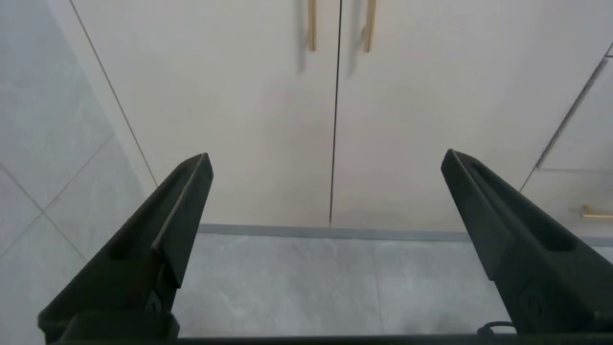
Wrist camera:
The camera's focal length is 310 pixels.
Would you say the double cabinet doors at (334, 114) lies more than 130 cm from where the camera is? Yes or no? No
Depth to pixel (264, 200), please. Approximately 0.716 m
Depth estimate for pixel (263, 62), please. Approximately 0.493 m
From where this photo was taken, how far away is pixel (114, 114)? Approximately 0.577 m
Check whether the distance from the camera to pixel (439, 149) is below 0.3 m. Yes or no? No
